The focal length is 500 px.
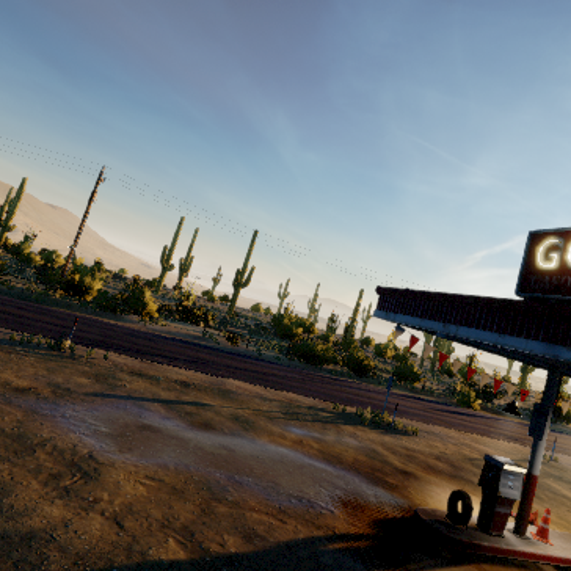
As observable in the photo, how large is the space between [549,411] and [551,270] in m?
3.51

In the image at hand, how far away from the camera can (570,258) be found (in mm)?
9829

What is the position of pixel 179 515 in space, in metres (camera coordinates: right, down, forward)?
(-1.63, 3.62, 8.54)

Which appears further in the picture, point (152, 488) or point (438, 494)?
point (438, 494)

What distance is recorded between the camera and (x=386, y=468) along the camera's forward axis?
14.4 m

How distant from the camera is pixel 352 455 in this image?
48.6 ft

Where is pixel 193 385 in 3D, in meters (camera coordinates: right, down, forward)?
(-3.01, 3.31, 17.75)

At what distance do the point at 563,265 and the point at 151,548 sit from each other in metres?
8.92

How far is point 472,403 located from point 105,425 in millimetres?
29092

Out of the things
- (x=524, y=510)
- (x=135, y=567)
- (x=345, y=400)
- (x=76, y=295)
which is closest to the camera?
(x=135, y=567)

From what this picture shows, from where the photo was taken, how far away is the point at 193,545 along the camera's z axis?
25.4 feet

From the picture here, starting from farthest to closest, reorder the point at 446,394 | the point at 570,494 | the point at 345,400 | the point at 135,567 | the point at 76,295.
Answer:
the point at 446,394 → the point at 76,295 → the point at 345,400 → the point at 570,494 → the point at 135,567

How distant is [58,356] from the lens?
54.2ft

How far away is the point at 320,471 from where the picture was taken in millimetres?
12728

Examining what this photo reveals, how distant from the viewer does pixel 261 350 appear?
106ft

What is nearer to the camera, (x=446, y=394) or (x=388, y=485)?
(x=388, y=485)

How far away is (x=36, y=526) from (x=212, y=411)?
8.23 m

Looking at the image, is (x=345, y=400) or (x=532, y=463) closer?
(x=532, y=463)

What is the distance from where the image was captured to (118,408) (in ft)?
43.5

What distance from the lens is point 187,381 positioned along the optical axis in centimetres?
1797

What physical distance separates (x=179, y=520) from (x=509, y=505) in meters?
7.14

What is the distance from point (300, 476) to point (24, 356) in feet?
29.3

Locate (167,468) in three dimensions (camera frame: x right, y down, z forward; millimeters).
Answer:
(-2227, 3491, 10331)
